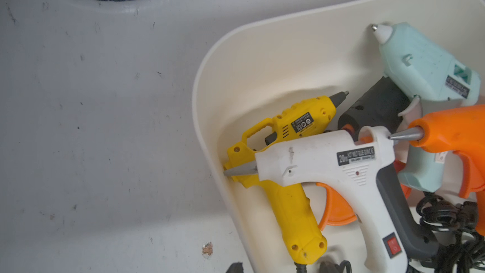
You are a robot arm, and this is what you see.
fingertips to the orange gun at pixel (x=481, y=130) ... 6.7 inches
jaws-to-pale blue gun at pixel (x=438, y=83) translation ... 5.7 inches right, 2.6 inches up and 3.9 inches forward
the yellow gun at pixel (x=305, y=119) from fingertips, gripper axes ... 1.4 inches right, 1.6 inches up and 3.4 inches forward
